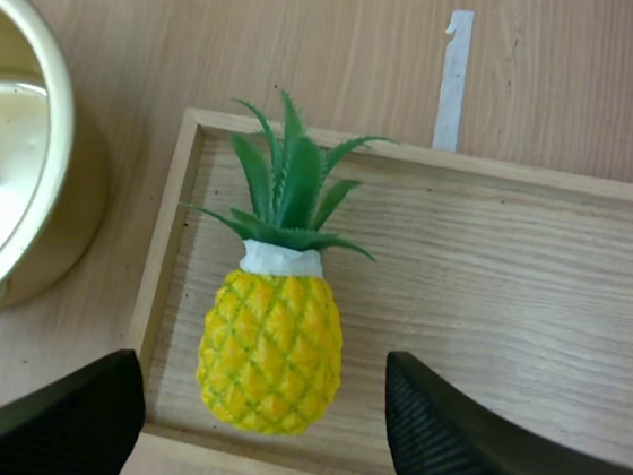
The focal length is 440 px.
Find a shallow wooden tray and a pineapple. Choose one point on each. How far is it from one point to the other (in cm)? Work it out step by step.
Shallow wooden tray: at (521, 278), depth ≈ 20.6 cm
Pineapple: at (268, 372), depth ≈ 15.1 cm
Difference in the image plane ≈ 11.7 cm
Depth difference = 20.6 - 15.1 = 5.5 cm
Distance = √(difference in the image plane² + depth difference²) = √(11.7² + 5.5²) = 12.9 cm
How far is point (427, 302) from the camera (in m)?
0.207
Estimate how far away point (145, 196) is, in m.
0.231
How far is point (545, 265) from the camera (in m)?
0.206
